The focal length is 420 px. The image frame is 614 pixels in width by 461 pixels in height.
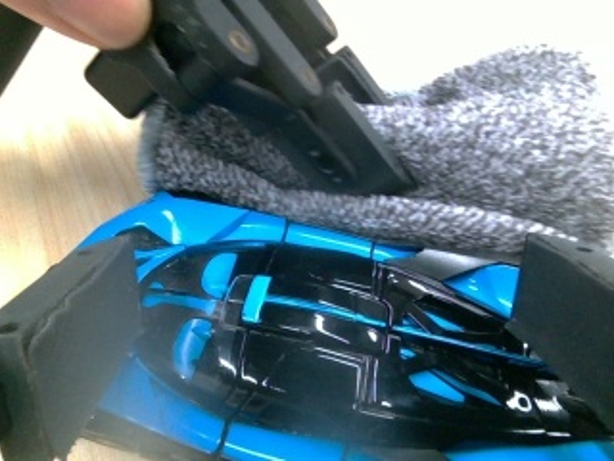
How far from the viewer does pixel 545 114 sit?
0.121 metres

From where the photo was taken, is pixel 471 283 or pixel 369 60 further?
pixel 369 60

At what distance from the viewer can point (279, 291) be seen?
9.6 centimetres

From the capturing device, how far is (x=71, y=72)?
19.2cm

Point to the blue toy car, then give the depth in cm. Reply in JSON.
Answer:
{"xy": [315, 327], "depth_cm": 9.0}

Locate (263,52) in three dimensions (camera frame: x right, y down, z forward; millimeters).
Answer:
(-10, -39, 92)

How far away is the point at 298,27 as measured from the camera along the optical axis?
127 millimetres

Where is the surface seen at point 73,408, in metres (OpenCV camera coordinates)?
(-0.036, 0.028, 0.063)

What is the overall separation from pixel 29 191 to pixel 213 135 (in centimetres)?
8.4

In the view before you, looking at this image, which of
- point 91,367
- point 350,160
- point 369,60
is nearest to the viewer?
point 91,367

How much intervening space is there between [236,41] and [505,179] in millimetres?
82

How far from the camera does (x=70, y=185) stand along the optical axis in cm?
15.2

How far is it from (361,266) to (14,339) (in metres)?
0.076

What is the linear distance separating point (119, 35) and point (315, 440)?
3.43 inches

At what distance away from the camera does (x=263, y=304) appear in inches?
3.67

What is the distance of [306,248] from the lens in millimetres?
113

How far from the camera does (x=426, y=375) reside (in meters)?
0.089

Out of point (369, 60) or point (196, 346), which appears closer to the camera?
point (196, 346)
